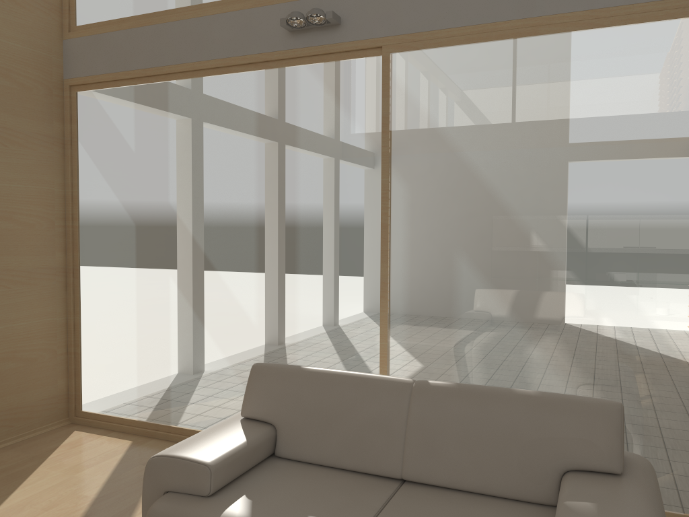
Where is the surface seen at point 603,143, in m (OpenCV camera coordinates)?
(1.36, -0.60, 3.13)

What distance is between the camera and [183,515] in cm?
238

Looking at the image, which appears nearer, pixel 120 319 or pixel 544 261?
pixel 544 261

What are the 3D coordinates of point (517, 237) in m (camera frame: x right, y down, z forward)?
(0.96, -0.12, 3.32)

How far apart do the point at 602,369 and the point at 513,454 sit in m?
0.98

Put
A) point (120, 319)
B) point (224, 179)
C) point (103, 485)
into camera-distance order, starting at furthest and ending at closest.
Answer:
point (120, 319) > point (224, 179) > point (103, 485)

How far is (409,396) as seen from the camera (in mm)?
2736

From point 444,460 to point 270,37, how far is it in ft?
9.21

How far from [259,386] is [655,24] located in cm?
271

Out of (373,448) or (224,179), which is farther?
(224,179)

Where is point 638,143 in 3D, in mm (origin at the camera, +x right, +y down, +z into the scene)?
(1507, -589, 3062)

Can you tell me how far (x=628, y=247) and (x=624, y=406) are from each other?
834 mm

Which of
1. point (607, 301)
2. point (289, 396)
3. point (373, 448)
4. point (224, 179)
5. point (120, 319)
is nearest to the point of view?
point (373, 448)

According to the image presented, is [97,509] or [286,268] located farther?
[286,268]

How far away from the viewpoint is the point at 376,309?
370cm

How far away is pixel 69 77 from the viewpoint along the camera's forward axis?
15.1 ft

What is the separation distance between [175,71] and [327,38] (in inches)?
46.7

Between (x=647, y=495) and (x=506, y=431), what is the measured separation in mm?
558

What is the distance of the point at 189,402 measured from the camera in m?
4.30

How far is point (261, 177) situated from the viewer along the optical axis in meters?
3.99

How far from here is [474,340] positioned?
11.3 ft

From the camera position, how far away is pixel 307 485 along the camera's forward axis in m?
2.60

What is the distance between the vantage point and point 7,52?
4195mm
